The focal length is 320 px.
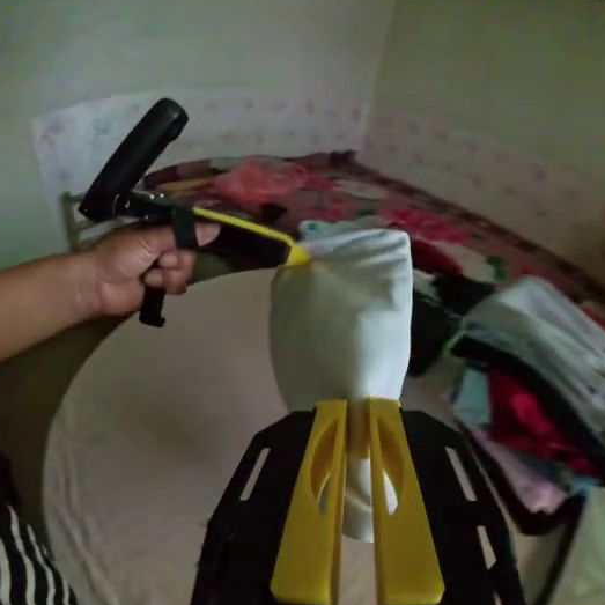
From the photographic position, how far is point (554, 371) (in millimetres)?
351

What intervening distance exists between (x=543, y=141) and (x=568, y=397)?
211.5 cm

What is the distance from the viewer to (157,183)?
6.251 ft

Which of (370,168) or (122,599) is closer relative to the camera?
(122,599)

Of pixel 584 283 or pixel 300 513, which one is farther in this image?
pixel 584 283

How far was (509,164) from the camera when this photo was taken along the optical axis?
1881mm

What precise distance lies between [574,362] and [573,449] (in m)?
0.129

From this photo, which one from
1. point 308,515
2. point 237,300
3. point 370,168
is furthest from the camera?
point 370,168

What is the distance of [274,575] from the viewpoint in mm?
49

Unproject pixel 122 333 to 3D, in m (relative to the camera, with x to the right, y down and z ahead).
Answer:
(-0.412, 0.048, 0.695)

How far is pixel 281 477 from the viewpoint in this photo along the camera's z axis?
7.6 cm

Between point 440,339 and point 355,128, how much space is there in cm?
254.6

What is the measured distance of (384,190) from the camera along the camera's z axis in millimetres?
2212

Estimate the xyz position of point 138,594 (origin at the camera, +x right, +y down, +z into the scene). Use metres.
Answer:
(-0.236, 0.344, 0.276)

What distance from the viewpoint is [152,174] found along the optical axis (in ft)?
6.215

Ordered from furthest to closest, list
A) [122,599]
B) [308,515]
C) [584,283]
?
1. [584,283]
2. [122,599]
3. [308,515]

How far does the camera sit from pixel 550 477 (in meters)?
0.363

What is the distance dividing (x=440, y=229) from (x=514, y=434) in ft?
4.882

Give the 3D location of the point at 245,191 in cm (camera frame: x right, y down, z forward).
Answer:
(-28.1, -54.8, 159.6)

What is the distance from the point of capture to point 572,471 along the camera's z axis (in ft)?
1.065

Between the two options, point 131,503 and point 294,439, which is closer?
point 294,439

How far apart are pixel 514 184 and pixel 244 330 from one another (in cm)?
212.2

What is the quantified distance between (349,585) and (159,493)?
303 mm
